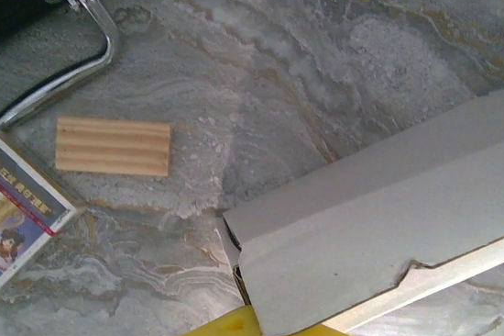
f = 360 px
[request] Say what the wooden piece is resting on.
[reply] A grey marble-patterned surface
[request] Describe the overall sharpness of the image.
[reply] Slightly soft and grainy
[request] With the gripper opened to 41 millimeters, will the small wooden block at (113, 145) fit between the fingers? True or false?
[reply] true
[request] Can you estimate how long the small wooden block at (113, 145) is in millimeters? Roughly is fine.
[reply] ~61 millimeters
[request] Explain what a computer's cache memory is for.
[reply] It keeps frequently used data close to the processor so it can be accessed faster.
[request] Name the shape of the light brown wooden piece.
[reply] Rectangular
